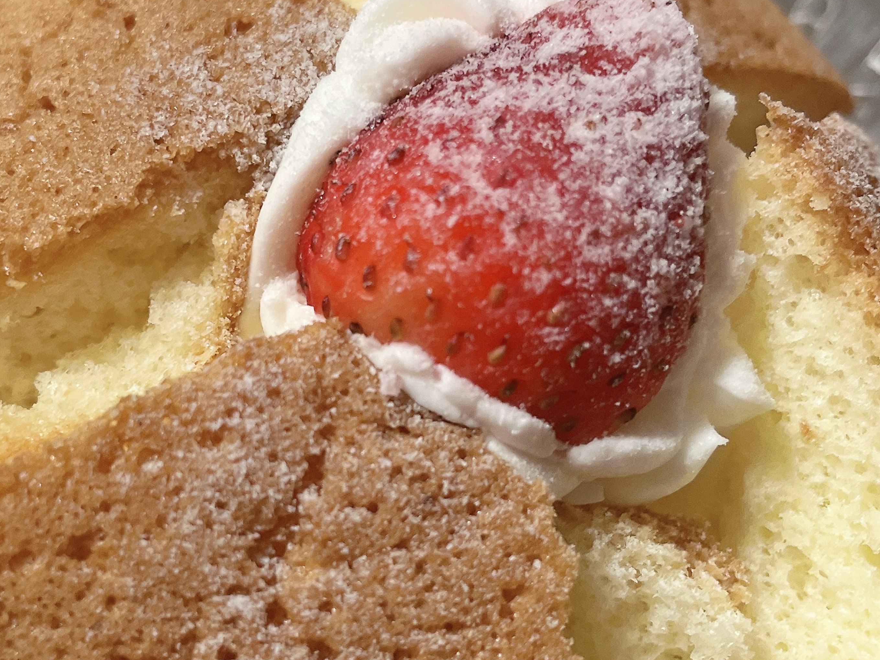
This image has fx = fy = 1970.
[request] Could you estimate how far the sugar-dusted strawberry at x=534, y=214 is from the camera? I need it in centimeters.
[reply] 14.1 centimeters
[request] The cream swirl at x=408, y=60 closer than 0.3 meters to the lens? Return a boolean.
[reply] True
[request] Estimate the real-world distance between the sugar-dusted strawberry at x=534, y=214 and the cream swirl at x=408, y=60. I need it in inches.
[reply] 0.7 inches
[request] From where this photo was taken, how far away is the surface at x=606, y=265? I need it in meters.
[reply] 0.142 meters
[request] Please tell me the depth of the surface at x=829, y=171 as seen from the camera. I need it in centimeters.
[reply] 15.9 centimeters
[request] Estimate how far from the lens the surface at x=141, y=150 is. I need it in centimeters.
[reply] 15.6 centimeters
